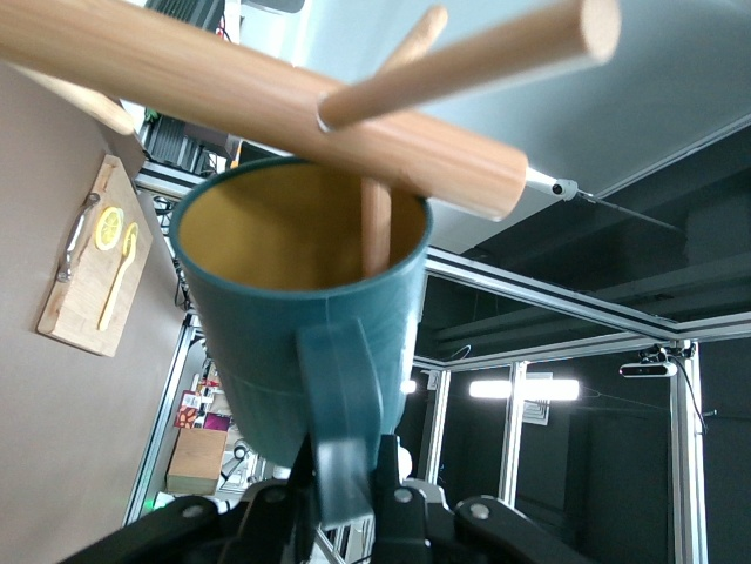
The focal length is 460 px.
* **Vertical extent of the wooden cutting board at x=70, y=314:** 1.8 cm
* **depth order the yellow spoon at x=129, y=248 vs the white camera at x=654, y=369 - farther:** the white camera
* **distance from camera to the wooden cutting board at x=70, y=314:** 56.2 cm
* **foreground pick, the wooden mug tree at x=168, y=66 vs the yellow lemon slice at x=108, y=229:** the wooden mug tree
